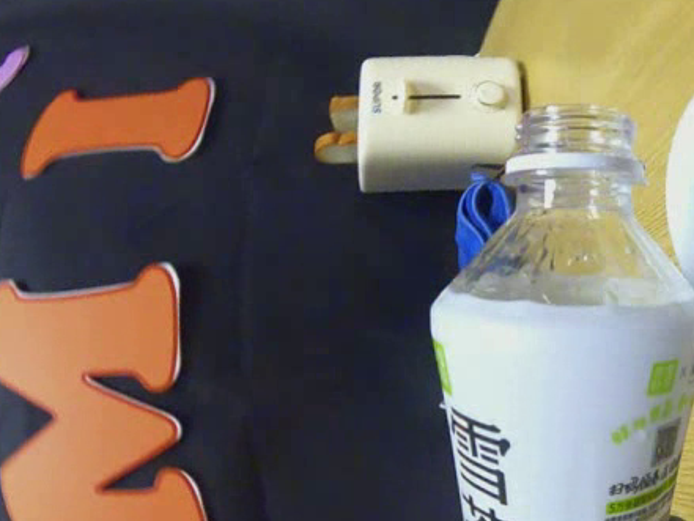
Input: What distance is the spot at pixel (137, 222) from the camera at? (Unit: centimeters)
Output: 68 centimeters
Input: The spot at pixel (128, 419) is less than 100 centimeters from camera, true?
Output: Yep
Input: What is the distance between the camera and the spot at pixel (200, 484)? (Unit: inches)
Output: 22 inches
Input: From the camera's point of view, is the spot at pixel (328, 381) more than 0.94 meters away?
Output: Nope
